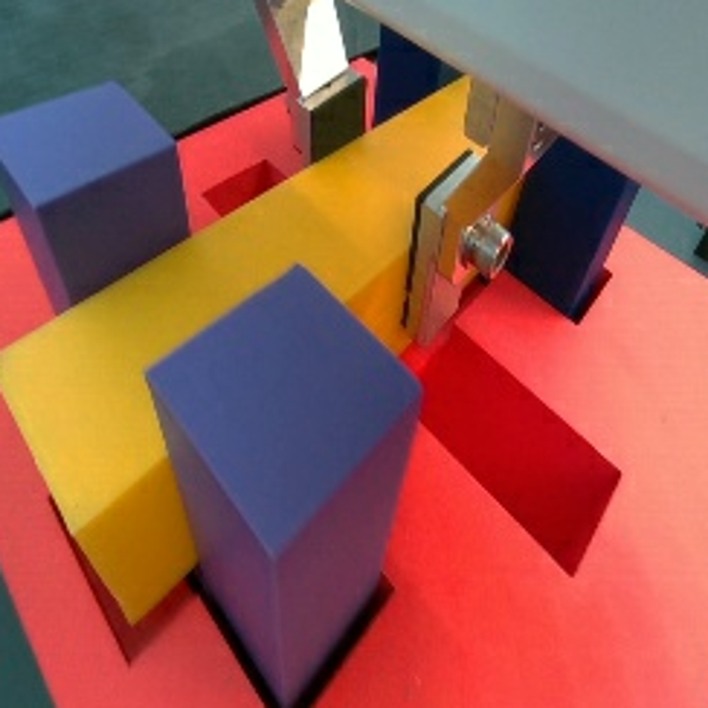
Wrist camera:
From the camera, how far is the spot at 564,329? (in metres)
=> 0.162 m
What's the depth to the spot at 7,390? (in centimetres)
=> 8.3 cm
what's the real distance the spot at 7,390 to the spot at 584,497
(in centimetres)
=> 15.4 cm
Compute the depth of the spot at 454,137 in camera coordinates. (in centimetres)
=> 14.6 cm
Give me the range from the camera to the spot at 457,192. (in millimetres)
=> 105 mm
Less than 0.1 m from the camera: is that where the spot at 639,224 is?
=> no
